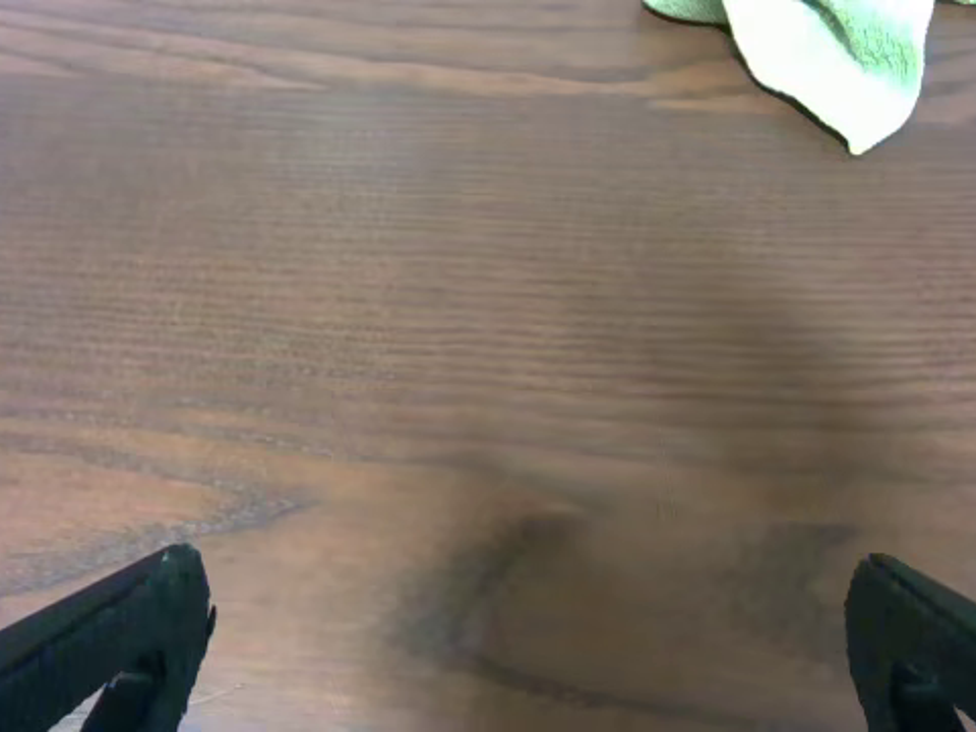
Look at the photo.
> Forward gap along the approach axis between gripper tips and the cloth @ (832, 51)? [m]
approx. 0.238m
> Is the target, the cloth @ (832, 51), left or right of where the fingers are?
right
